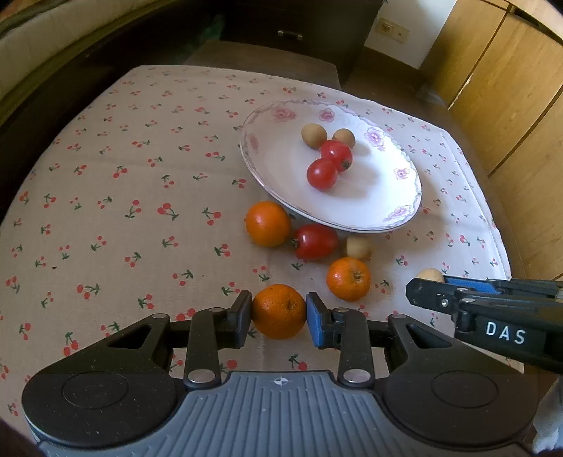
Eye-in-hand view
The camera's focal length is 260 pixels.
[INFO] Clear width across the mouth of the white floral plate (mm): 175 millimeters
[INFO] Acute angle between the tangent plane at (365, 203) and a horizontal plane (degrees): 8 deg
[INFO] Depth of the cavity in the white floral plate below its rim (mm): 29 millimeters
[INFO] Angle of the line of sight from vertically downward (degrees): 36 deg
